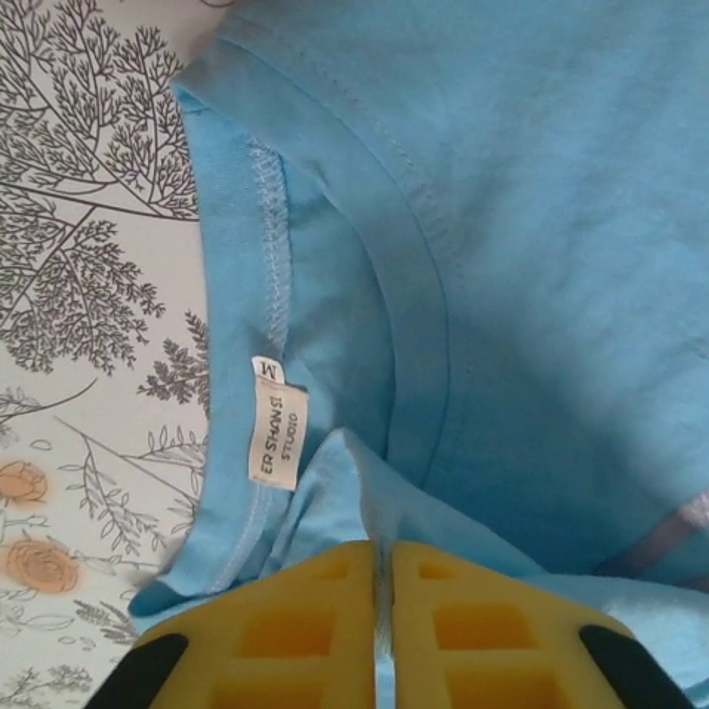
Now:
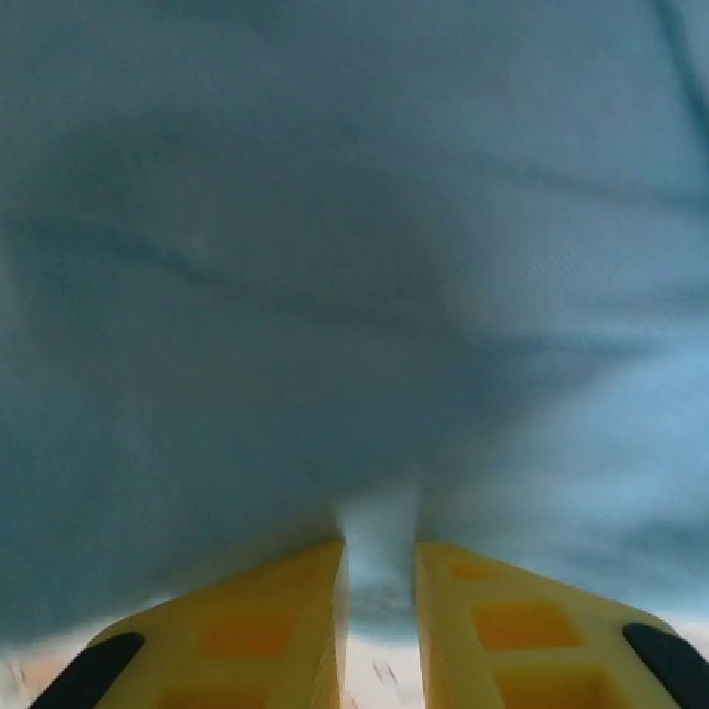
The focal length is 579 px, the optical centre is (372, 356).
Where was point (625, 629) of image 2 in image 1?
on the gripper
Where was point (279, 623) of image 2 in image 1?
on the gripper
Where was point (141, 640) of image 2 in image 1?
on the gripper
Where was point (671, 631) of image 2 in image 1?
on the gripper
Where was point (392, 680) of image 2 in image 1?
out of view
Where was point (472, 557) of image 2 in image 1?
on the gripper
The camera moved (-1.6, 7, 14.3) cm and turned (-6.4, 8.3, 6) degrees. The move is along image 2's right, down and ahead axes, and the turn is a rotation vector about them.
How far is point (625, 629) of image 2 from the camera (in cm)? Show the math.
Match in image 1: it moves with the camera, so can't triangulate
Depth ≈ 6.2 cm
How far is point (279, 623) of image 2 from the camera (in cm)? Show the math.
Match in image 1: it moves with the camera, so can't triangulate
Depth ≈ 6.8 cm
